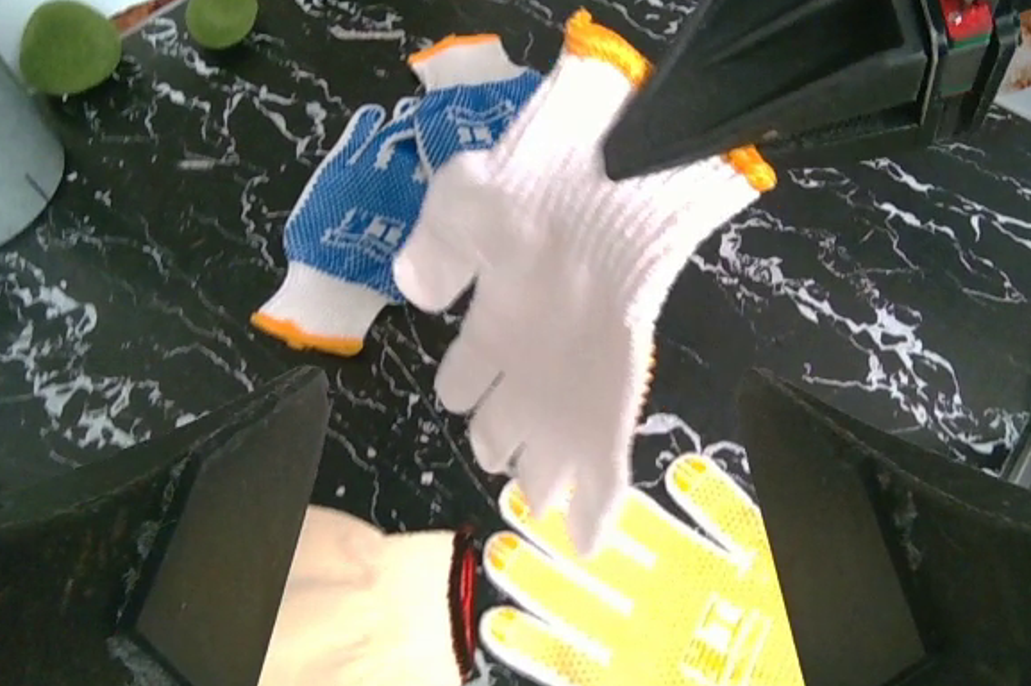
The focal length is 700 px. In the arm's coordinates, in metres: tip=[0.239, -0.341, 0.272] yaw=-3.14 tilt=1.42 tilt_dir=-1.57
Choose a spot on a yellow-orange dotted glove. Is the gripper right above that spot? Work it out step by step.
Yellow-orange dotted glove: pixel (665, 626)
Spot straight below the gripper: (518, 586)
Error right in the picture ≈ 0.076 m
Error up in the picture ≈ -0.018 m
Picture right, in the arm's axes = (cos(yaw), sin(yaw)) = (cos(-3.14), sin(-3.14)) = (-1.000, -0.002)
Picture up, in the arm's axes = (-sin(yaw), cos(yaw)) = (0.002, -1.000)
Move = error right × picture right + error up × picture up = 0.076 × (-1.000, -0.002) + (-0.018) × (0.002, -1.000) = (-0.076, 0.018) m
New position = tip + move = (0.239, -0.341) + (-0.076, 0.018) = (0.163, -0.323) m
Length of the move = √((-0.076)² + 0.018²) = 0.078 m
Lined up (within 0.02 m)? 0.078 ≥ 0.02, so no
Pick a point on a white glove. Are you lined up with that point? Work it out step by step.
White glove: pixel (574, 254)
Spot straight below the gripper: (518, 586)
Error right in the picture ≈ 0.013 m
Error up in the picture ≈ 0.058 m
Picture right, in the arm's axes = (cos(yaw), sin(yaw)) = (cos(-3.14), sin(-3.14)) = (-1.000, -0.002)
Picture up, in the arm's axes = (-sin(yaw), cos(yaw)) = (0.002, -1.000)
Move = error right × picture right + error up × picture up = 0.013 × (-1.000, -0.002) + 0.058 × (0.002, -1.000) = (-0.013, -0.058) m
New position = tip + move = (0.239, -0.341) + (-0.013, -0.058) = (0.226, -0.399) m
Length of the move = √((-0.013)² + (-0.058)²) = 0.059 m
Lined up (within 0.02 m)? 0.059 ≥ 0.02, so no
